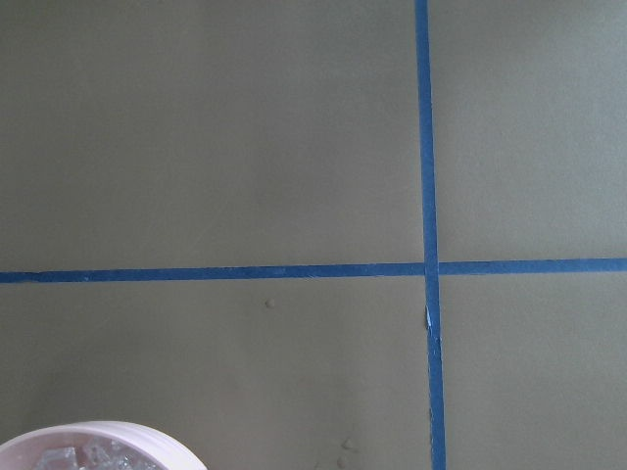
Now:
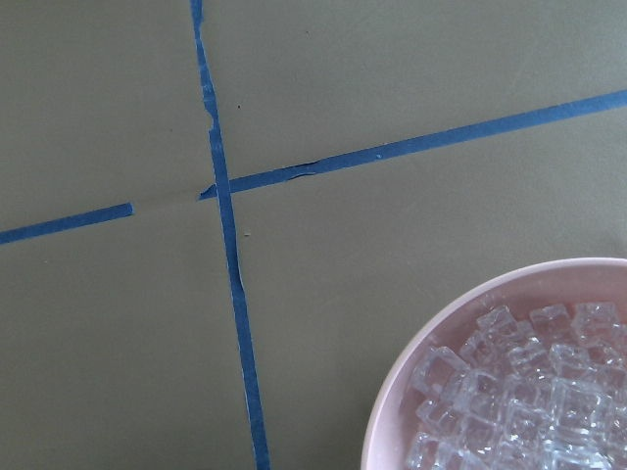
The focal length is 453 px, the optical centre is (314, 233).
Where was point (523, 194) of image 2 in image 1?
[182, 332]
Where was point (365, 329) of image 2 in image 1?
[48, 414]
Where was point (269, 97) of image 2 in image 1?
[17, 210]
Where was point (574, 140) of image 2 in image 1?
[228, 297]
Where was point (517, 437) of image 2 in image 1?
out of view
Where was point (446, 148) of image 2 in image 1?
[136, 283]
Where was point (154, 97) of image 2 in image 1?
out of view
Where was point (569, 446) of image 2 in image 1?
out of view
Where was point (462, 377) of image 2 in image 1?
out of view
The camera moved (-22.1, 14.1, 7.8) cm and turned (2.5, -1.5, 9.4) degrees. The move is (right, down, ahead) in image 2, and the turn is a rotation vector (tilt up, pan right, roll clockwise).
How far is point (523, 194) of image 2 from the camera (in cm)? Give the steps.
In image 1: (182, 332)
Lens distortion: small
With the camera's turn undone = (182, 332) rotated by (-2.5, 1.5, -9.4) degrees = (213, 372)
Disparity in x = 213 - 523 = -310 px
Pixels from centre = 213 - 314 = -101 px
Depth = (focal length * move right - pixels from centre * move ahead) / disparity = (453 * (-22.1) - (-101) * 7.8) / (-310) = (-10011.3 - (-787.8)) / (-310) = -9223.5 / (-310) = 29.8 cm
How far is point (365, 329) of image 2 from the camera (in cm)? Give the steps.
In image 1: (48, 414)
Lens distortion: small
With the camera's turn undone = (48, 414) rotated by (-2.5, 1.5, -9.4) degrees = (93, 475)
Disparity in x = 93 - 365 = -272 px
Pixels from centre = 93 - 314 = -221 px
Depth = (focal length * move right - pixels from centre * move ahead) / disparity = (453 * (-22.1) - (-221) * 7.8) / (-272) = (-10011.3 - (-1723.8)) / (-272) = -8287.5 / (-272) = 30.5 cm
